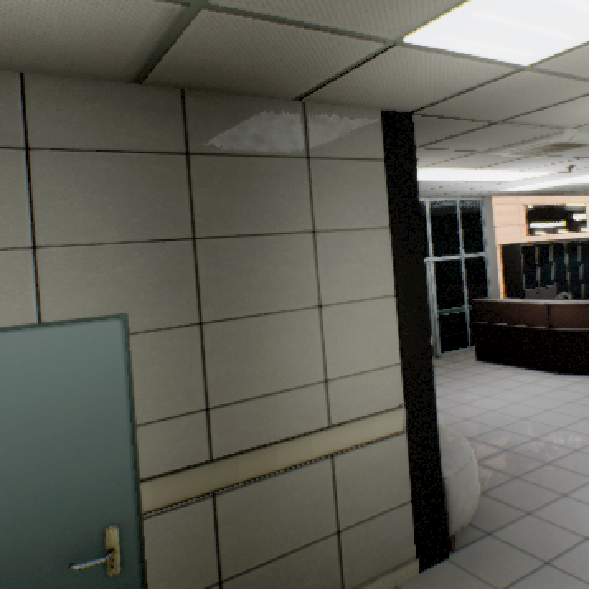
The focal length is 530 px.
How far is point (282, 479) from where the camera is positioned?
11.0ft

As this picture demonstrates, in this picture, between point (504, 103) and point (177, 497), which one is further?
point (504, 103)

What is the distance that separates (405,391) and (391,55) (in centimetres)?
228

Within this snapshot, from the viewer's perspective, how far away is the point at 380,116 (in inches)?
145

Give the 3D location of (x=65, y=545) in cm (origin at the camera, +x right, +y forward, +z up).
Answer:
(-104, 257, -113)

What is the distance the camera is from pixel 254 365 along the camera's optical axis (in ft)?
10.6

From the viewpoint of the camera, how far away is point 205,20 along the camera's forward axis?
2.09m

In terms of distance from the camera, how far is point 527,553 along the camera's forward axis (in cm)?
401

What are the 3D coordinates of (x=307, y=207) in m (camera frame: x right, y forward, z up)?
(0.09, 3.39, 0.58)

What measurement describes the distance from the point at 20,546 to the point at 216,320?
1.37 m

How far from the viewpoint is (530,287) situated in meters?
11.5

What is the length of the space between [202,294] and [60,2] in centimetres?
163

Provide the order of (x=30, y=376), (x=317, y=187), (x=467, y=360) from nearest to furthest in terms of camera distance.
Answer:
(x=30, y=376)
(x=317, y=187)
(x=467, y=360)

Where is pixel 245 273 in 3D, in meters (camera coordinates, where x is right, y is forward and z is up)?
(-0.29, 3.19, 0.15)

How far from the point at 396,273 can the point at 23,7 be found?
2.70 meters

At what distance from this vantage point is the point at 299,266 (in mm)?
3374

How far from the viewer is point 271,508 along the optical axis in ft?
10.9

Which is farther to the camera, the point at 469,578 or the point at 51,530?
the point at 469,578

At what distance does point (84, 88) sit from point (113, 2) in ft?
2.94

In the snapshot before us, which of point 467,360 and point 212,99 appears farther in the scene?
point 467,360

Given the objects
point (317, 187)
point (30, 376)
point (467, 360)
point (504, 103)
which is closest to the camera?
point (30, 376)

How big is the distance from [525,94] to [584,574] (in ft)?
10.8

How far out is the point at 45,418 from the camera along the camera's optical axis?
98.6 inches
